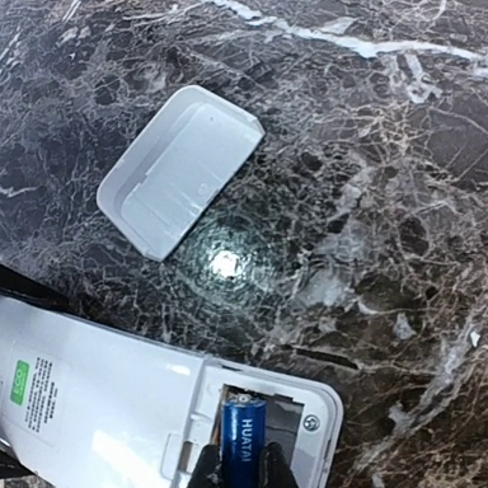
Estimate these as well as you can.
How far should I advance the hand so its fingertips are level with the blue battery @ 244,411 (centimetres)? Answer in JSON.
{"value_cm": 0.5}
